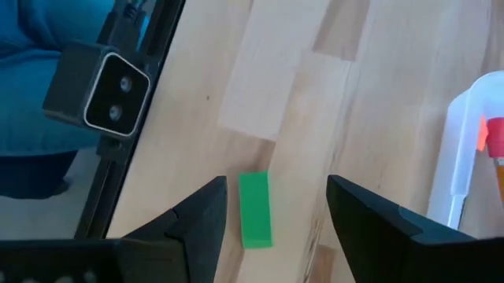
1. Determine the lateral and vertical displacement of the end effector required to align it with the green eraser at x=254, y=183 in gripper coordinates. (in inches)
left: 0.5 inches, down: 1.1 inches
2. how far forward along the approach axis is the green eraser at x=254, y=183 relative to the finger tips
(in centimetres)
5.1 centimetres
